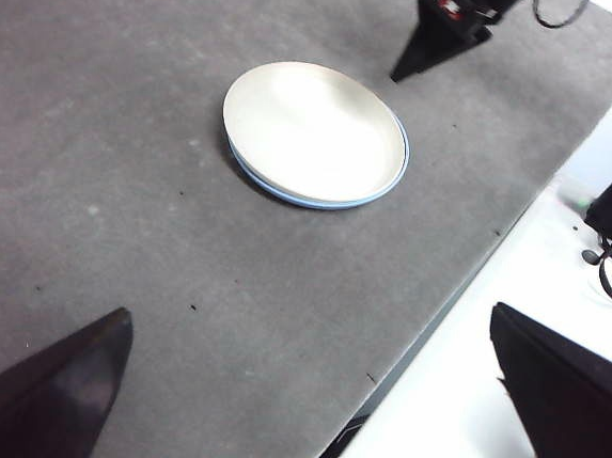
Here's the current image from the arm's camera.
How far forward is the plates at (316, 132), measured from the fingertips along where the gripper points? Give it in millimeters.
The remaining forward travel before the fingers are even with the plates at (316, 132) is 440 mm.
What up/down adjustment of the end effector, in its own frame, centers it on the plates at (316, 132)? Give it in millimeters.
The TCP, moving up or down in the gripper's own frame to center on the plates at (316, 132), needs to go 48 mm down.
